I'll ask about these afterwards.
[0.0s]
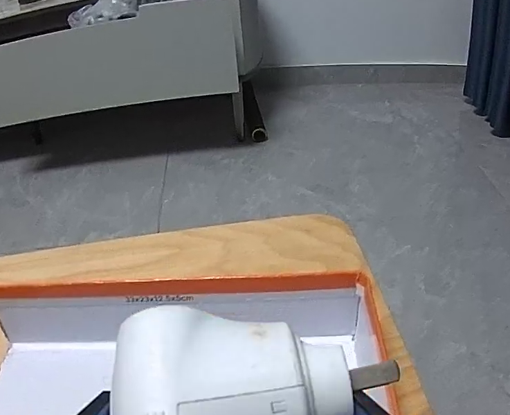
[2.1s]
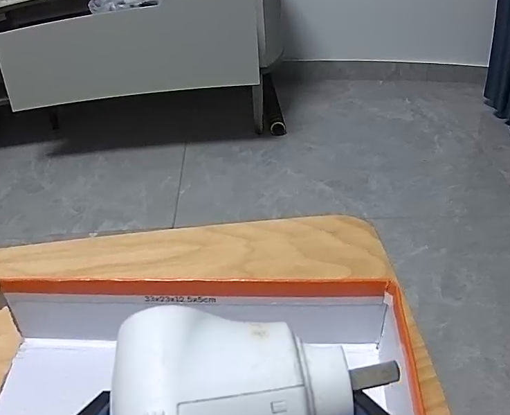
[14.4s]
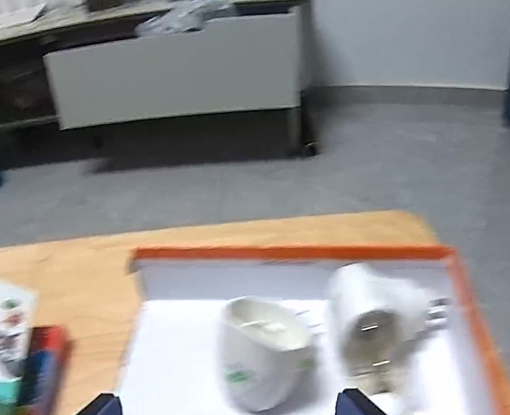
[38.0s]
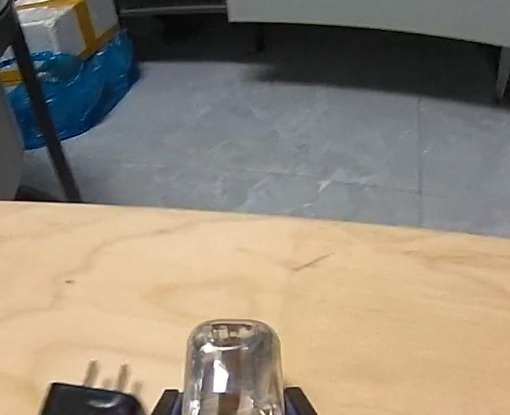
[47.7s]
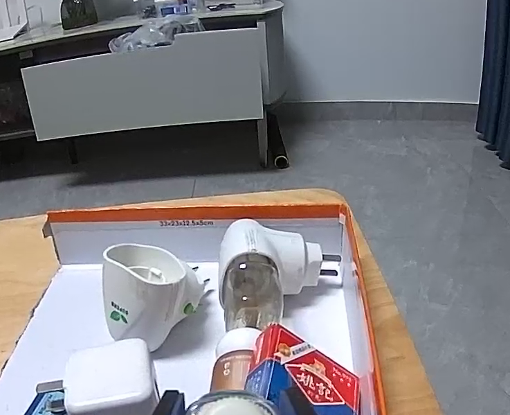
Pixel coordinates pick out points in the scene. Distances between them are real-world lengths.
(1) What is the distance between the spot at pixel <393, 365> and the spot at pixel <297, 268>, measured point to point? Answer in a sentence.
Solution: My estimate is 3.3 inches.
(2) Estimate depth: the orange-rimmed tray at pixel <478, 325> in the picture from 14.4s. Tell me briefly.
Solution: About 11.1 inches.
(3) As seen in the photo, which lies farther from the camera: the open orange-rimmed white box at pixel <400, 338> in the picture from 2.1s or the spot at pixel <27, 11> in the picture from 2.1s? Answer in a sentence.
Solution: I think the spot at pixel <27, 11> in the picture from 2.1s.
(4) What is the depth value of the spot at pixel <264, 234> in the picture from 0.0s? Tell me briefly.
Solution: Around 14.8 inches.
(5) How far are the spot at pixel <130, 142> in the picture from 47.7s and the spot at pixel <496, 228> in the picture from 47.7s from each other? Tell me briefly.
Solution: Straight line: 44.7 inches.
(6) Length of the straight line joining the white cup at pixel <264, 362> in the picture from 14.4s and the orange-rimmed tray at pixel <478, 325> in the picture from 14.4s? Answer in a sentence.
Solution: My estimate is 5.2 inches.
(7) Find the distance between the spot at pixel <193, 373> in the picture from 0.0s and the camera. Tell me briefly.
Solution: Maybe 4.2 inches.
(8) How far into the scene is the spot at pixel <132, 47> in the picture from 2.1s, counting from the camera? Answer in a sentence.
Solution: Its depth is about 42.3 inches.
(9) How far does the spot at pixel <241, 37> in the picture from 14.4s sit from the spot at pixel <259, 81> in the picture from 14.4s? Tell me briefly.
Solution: Around 4.5 inches, point to point.
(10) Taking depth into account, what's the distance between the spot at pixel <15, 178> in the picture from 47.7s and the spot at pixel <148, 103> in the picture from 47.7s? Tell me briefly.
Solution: Just about 22.7 inches.
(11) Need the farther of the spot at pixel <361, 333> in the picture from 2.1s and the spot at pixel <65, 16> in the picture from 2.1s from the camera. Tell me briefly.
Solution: The spot at pixel <65, 16> in the picture from 2.1s.
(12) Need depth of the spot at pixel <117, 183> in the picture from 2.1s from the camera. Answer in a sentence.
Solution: It's about 46.0 inches away.
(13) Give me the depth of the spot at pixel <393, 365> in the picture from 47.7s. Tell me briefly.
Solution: 11.4 inches, roughly.
